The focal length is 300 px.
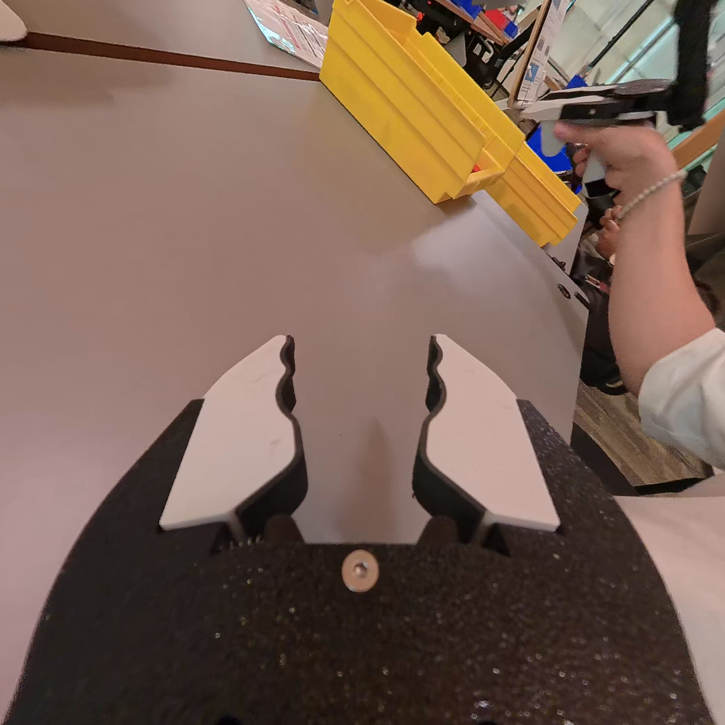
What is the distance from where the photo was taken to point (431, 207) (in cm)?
45.4

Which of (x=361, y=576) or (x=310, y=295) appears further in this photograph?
(x=310, y=295)

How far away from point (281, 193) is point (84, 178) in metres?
0.150

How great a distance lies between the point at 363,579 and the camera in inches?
2.06

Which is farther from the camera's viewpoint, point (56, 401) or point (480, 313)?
point (480, 313)

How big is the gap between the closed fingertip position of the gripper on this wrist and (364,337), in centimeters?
12.4

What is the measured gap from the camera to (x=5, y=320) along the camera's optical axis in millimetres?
153

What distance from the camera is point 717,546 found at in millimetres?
208

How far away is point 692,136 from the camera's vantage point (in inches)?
100.03

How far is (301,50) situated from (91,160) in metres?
0.450

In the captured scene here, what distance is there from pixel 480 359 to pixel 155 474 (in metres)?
0.322

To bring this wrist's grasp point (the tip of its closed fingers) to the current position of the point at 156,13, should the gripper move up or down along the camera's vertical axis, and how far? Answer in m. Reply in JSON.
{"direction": "up", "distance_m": 0.376}

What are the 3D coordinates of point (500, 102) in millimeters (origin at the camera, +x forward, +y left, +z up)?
(997, -453, 850)

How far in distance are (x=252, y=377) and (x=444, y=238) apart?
1.324ft

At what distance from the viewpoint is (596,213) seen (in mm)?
2147

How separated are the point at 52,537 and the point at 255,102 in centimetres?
43.9

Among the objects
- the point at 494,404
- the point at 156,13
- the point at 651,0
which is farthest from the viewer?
the point at 651,0

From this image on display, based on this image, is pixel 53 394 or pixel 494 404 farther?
pixel 53 394

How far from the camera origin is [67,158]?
8.21 inches

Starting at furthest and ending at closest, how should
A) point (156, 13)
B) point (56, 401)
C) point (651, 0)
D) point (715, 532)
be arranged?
point (651, 0) > point (156, 13) > point (715, 532) > point (56, 401)

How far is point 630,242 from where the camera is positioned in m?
0.396

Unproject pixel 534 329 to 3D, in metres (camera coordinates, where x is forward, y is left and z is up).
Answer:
(0.433, -0.245, 0.047)

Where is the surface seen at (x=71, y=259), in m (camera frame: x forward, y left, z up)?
(0.181, 0.173, 0.061)

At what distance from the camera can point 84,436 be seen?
14.7 cm

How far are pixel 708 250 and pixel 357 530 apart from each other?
1259 millimetres

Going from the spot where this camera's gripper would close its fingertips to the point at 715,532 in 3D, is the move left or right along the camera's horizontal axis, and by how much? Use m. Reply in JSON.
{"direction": "right", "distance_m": 0.254}

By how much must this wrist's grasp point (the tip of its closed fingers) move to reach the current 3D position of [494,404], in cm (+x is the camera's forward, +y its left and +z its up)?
(-5.5, -3.8, -2.3)
